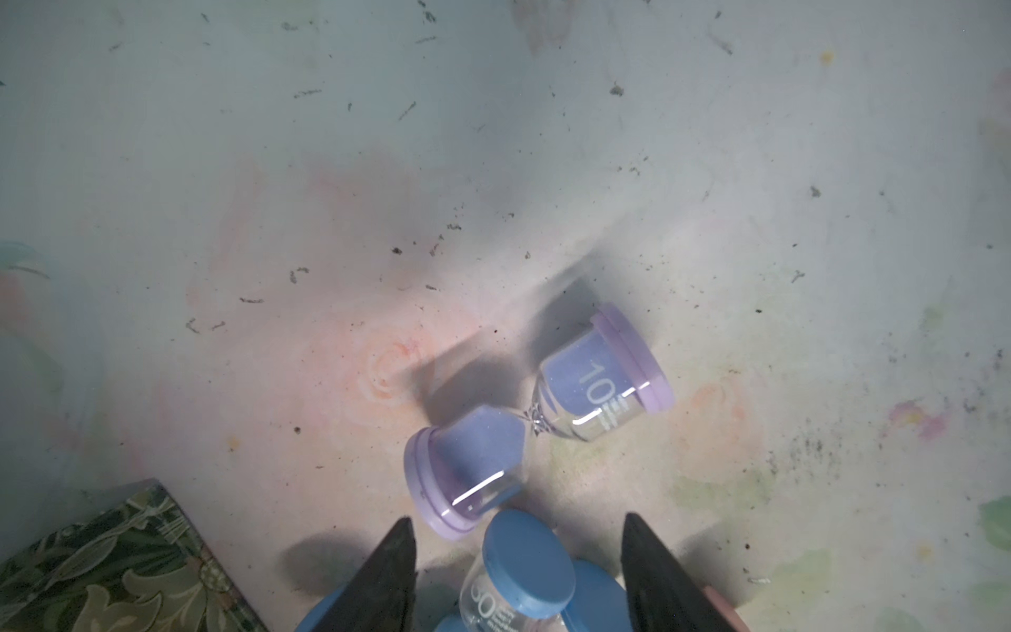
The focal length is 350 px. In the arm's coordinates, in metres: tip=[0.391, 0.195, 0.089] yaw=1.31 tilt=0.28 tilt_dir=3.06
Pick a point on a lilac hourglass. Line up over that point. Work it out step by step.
Lilac hourglass: at (539, 422)
Going straight down, the gripper lands at: (516, 427)
Offset right in the image ≈ 0.010 m
Offset up in the image ≈ 0.000 m
Image right, in the arm's axes = (cos(yaw), sin(yaw)) = (cos(1.31), sin(1.31)) = (0.258, 0.966)
Image up, in the arm's axes = (-sin(yaw), cos(yaw)) = (-0.966, 0.258)
Move = offset right × image right + offset up × image up = 0.010 × (0.258, 0.966) + 0.000 × (-0.966, 0.258) = (0.003, 0.010) m
Target = tip + move = (0.391, 0.195) + (0.003, 0.010) = (0.394, 0.205) m
Distance to move = √(0.003² + 0.010²) = 0.010 m
Lined up already (within 0.02 m)? 0.010 < 0.02, so yes
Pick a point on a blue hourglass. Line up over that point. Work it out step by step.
Blue hourglass: at (528, 558)
Going straight down, the gripper lands at: (516, 427)
Offset right in the image ≈ 0.007 m
Offset up in the image ≈ -0.055 m
Image right, in the arm's axes = (cos(yaw), sin(yaw)) = (cos(1.31), sin(1.31)) = (0.258, 0.966)
Image up, in the arm's axes = (-sin(yaw), cos(yaw)) = (-0.966, 0.258)
Move = offset right × image right + offset up × image up = 0.007 × (0.258, 0.966) + (-0.055) × (-0.966, 0.258) = (0.055, -0.007) m
Target = tip + move = (0.391, 0.195) + (0.055, -0.007) = (0.446, 0.188) m
Distance to move = √(0.055² + (-0.007)²) = 0.055 m
Lined up already (within 0.02 m)? 0.055 ≥ 0.02, so no
